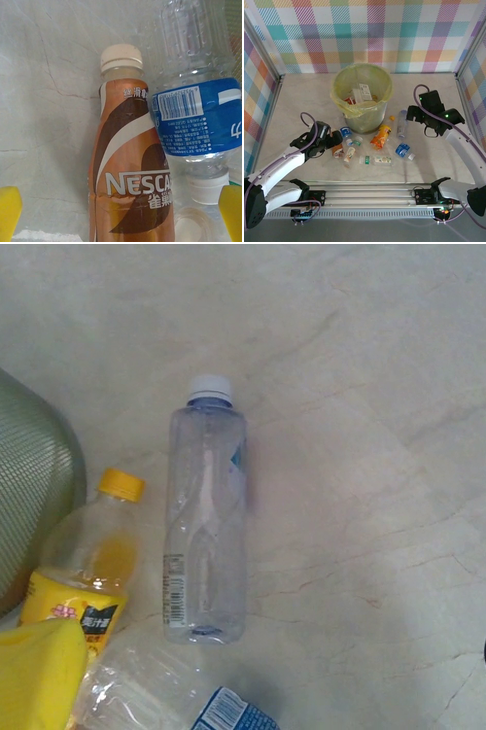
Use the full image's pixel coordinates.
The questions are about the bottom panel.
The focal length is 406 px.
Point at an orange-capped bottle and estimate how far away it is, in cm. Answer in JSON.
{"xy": [83, 575], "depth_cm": 25.5}
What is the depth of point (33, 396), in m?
0.323
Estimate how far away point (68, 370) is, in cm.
35.1
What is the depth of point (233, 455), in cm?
27.8
